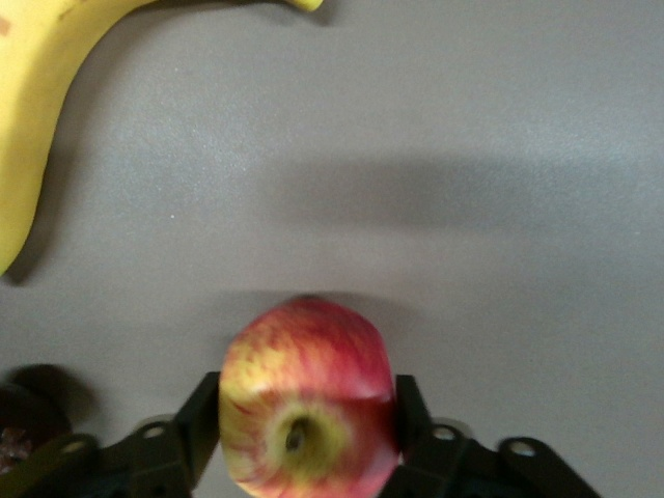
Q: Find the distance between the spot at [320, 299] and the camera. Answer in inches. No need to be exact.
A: 7 inches
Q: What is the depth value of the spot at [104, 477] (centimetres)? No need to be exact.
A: 10 centimetres
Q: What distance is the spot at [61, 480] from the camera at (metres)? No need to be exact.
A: 0.09 metres
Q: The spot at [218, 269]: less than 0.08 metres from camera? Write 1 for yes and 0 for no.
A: 0
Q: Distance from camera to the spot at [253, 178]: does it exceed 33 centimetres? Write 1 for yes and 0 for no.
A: 0
